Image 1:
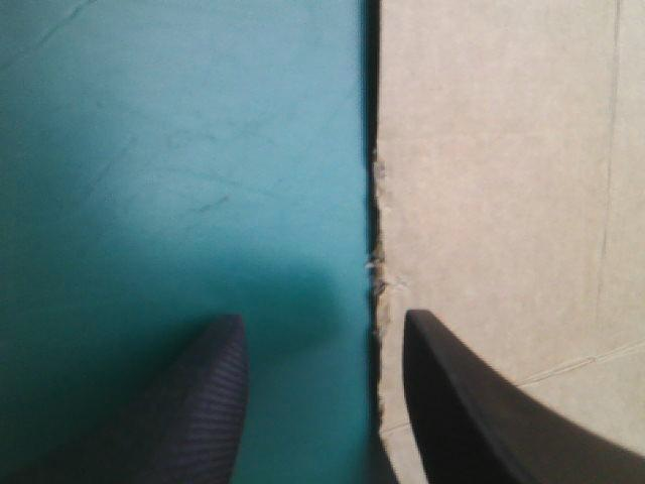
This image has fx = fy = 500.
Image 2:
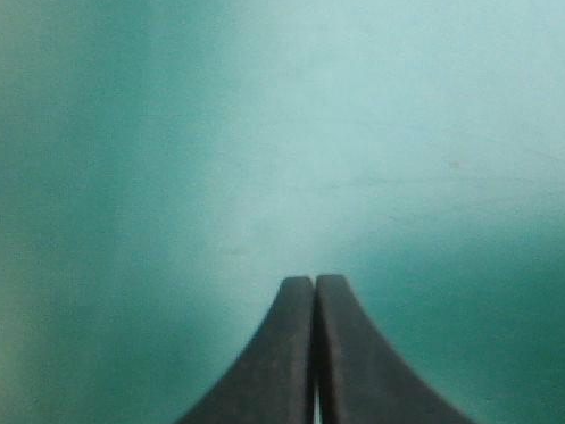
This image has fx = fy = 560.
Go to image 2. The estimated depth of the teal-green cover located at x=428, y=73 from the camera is 27.6cm.
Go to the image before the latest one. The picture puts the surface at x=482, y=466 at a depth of 6.8cm.
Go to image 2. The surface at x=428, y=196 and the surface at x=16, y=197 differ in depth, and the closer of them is the surface at x=16, y=197.
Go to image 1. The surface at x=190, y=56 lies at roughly 11.0cm from the camera.
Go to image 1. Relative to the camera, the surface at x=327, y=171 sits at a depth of 12.9cm.
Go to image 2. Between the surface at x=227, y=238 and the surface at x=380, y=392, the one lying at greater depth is the surface at x=227, y=238.
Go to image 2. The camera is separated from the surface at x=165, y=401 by 22.9cm.
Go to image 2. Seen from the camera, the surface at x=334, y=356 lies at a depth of 8.7cm.
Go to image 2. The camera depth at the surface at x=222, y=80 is 25.4cm.
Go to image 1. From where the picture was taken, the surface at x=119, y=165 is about 10.7cm away.
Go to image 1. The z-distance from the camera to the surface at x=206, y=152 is 11.4cm.
